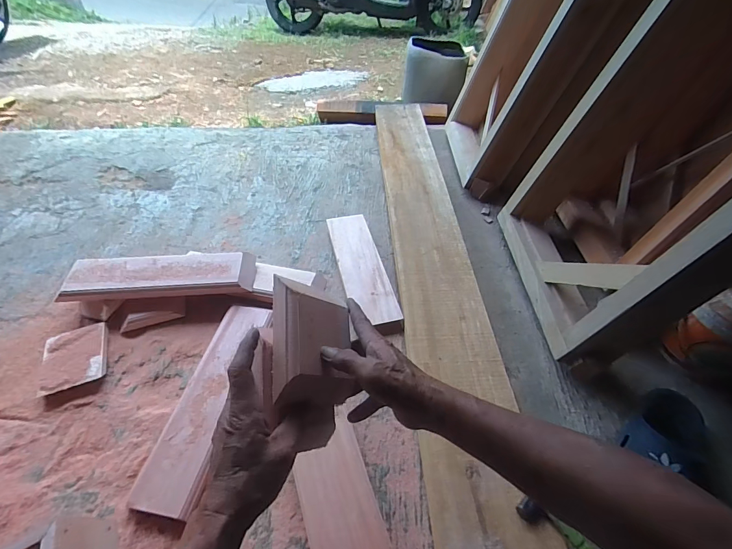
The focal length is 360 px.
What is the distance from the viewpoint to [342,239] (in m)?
0.993

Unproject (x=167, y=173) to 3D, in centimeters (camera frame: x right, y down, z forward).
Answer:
(-68.6, -34.9, 126.1)

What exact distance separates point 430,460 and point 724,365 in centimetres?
60.8

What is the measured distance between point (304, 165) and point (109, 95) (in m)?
1.416

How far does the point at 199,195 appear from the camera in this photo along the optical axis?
117.8 centimetres

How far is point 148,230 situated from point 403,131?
0.936 metres

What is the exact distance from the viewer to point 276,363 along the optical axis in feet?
1.227

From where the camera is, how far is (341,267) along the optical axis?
93.2 centimetres

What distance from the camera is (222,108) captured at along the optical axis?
186.4 cm

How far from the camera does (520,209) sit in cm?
98.9

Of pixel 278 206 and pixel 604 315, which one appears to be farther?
pixel 278 206

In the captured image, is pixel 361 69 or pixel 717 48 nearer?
pixel 717 48

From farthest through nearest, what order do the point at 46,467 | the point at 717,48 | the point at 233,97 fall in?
the point at 233,97
the point at 717,48
the point at 46,467

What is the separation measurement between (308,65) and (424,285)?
2092 millimetres

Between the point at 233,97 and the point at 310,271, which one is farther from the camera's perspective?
the point at 233,97

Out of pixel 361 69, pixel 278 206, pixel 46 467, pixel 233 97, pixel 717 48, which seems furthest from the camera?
pixel 361 69

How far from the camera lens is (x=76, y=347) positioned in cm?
76.3

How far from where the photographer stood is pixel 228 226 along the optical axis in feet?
3.521

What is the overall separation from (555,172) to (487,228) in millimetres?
241

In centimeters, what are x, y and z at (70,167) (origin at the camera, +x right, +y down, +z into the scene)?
(-103.6, -37.4, 127.6)

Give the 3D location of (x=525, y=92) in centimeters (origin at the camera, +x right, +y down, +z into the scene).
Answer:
(42.4, -48.4, 96.9)

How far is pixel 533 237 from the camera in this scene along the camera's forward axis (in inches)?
37.67

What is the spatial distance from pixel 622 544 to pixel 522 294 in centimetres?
66.6
